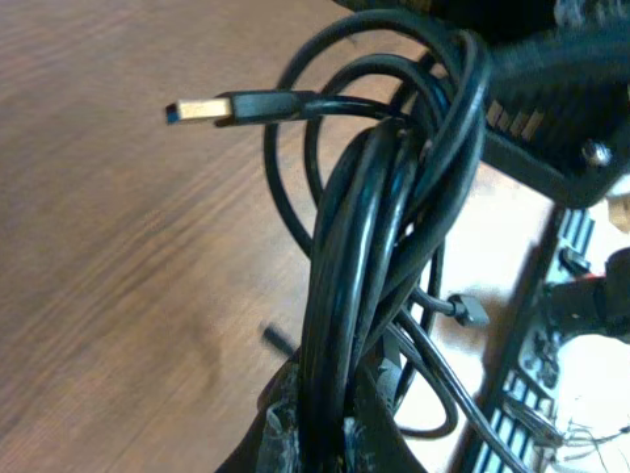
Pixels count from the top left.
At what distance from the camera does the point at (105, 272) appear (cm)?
31.0
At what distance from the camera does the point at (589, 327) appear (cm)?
43.7
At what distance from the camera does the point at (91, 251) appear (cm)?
30.9
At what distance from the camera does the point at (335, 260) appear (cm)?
8.3
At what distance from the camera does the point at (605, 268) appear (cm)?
41.6
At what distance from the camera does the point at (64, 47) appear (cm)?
34.3
